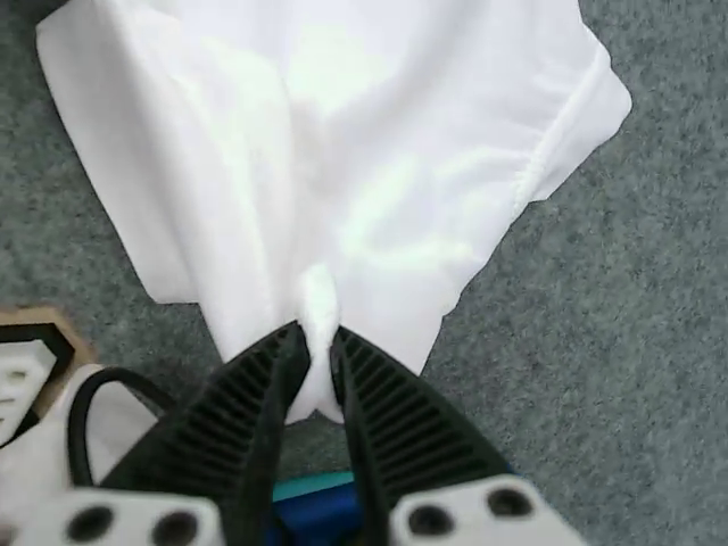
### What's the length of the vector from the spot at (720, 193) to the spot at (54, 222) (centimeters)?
31.6 centimeters

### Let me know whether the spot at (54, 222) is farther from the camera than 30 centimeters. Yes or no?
no

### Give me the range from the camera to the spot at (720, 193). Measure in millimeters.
278 millimeters

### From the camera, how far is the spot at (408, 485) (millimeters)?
83 millimeters

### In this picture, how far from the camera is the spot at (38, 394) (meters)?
0.184 meters

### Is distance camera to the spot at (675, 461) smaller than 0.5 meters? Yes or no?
yes

